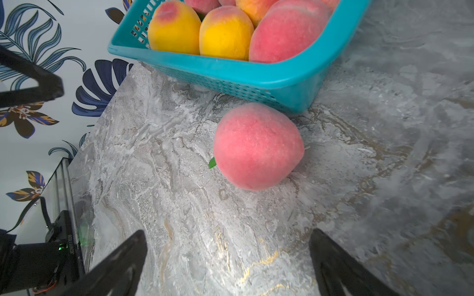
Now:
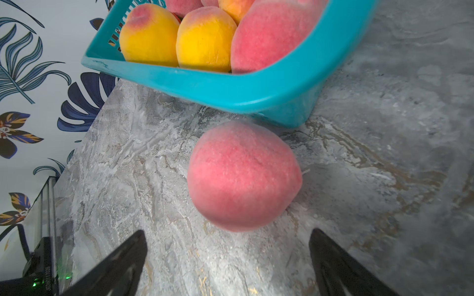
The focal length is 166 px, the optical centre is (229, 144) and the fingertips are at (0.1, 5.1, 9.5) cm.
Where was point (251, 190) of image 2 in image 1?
[267, 152]
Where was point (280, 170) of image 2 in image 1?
[288, 139]
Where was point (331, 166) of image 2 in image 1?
[327, 143]
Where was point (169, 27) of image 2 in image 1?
[193, 22]
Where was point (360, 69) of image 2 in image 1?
[355, 66]
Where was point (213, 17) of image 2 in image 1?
[234, 16]
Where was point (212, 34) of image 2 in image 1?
[233, 31]
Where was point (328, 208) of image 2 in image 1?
[323, 175]
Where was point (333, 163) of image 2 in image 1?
[329, 141]
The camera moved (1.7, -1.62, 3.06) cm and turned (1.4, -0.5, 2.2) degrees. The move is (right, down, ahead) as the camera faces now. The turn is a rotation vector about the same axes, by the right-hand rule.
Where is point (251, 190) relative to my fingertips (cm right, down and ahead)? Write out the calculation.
Match in image 1: (267, 152)
Lens distortion: small
Corrected for the turn = (267, 152) rotated by (-1.4, 0.5, -2.2) degrees = (269, 155)
Shift in y = 155 − 190 = -35 px
Pixels from centre = 155 − 144 = 11 px
Depth = (focal length × move down − pixels from centre × move ahead) / shift = (166 × (-1.62) − 11 × 3.06) / (-35) = (-268.92 − 33.66) / (-35) = -302.58 / (-35) = 8.6 cm
Right of the camera ≈ 1.1 cm
Down from the camera ≈ 2.2 cm
From the fingertips = (right, down, depth) − fingertips = (1.1, 2.2, 8.6) − (0.1, 5.1, 9.5) = (1.0, -2.9, -0.9) cm
Between the fingers? no
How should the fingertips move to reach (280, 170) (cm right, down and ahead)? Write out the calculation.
Match in image 1: (288, 139)
Lens distortion: small
Corrected for the turn = (288, 139) rotated by (-1.4, 0.5, -2.2) degrees = (289, 141)
Shift in y = 141 − 170 = -29 px
Pixels from centre = 141 − 144 = -3 px
Depth = (focal length × move down − pixels from centre × move ahead) / shift = (166 × (-1.62) − (-3) × 3.06) / (-29) = (-268.92 − (-9.18)) / (-29) = -259.74 / (-29) = 9.0 cm
Right of the camera = (x − centre x) × depth / focal length = (280 − 229) × 9.0 / 166 = 2.8 cm
Down from the camera = (y − centre y) × depth / focal length = (170 − 144) × 9.0 / 166 = 1.4 cm
From the fingertips = (right, down, depth) − fingertips = (2.8, 1.4, 9.0) − (0.1, 5.1, 9.5) = (2.7, -3.7, -0.5) cm
Between the fingers? no
